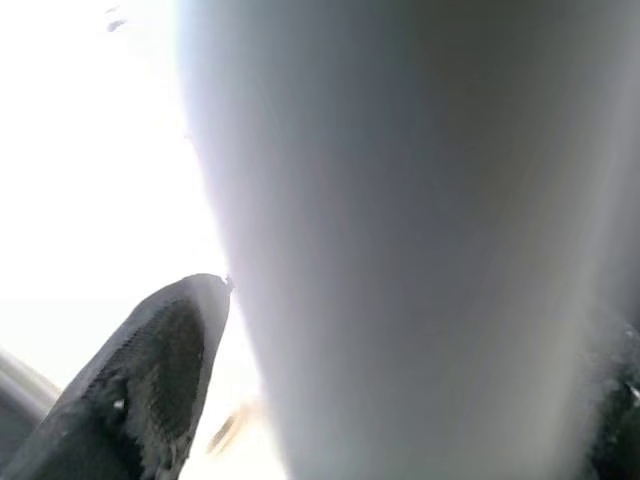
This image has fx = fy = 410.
The range from the camera to the spot at pixel (x=614, y=380) is 6.4 cm.
Between the spot at pixel (x=242, y=189) and the spot at pixel (x=138, y=440), the one that comes first in depth is the spot at pixel (x=138, y=440).
The distance from the camera to the spot at pixel (x=158, y=324) is 7.5 cm.
From the viewpoint of this photo, the spot at pixel (x=545, y=68) is 16.8 cm away.
The Euclidean distance from the spot at pixel (x=180, y=282) to the spot at pixel (x=158, y=324) measures 1.9 cm.
The camera sees the spot at pixel (x=180, y=282) at a depth of 9.3 cm.
